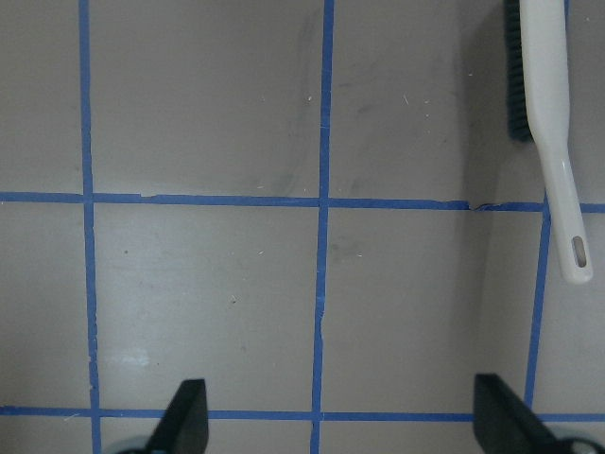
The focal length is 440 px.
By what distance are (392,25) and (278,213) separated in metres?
0.222

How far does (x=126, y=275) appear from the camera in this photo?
468 mm

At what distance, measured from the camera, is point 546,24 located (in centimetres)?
39.0

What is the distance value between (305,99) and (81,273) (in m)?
0.299

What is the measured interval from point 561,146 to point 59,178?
0.492 m

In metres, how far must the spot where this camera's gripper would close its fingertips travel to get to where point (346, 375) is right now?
0.345

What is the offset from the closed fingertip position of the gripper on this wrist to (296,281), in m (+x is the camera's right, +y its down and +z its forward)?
(-0.020, -0.001, 0.312)

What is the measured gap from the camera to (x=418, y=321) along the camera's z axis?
1.576 ft

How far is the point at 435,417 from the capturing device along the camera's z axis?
0.495 metres

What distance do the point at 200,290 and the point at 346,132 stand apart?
22.7 centimetres

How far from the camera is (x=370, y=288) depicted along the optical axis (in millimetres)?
474

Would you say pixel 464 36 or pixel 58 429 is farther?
pixel 58 429

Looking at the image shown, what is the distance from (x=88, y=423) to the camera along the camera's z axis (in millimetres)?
490

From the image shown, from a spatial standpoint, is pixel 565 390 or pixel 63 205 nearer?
pixel 63 205

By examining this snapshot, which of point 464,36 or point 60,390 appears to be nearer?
point 464,36

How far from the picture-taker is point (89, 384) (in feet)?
1.587

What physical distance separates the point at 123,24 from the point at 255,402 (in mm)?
420

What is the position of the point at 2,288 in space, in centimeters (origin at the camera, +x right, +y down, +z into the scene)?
(-32.3, 6.4, 46.7)

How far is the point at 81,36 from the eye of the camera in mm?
434

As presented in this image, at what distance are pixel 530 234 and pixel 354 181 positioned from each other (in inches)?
7.83

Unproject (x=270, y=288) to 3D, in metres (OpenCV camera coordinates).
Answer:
(-0.036, 0.064, 0.472)

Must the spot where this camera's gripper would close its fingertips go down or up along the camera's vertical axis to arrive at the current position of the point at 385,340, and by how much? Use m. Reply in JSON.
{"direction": "down", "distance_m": 0.066}

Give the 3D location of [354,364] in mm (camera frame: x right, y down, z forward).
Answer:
(55, 151, 486)

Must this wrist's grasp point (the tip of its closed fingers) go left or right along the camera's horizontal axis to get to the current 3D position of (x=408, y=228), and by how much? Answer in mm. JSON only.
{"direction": "right", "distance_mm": 99}

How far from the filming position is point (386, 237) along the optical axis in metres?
0.467
